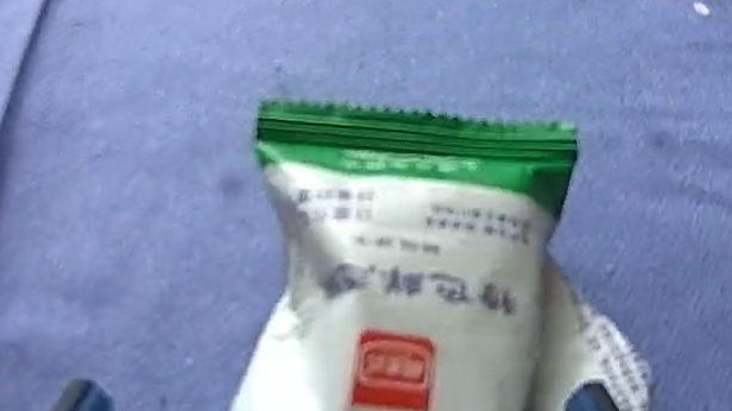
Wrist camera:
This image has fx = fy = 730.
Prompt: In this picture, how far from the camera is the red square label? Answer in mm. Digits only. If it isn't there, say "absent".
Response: 110

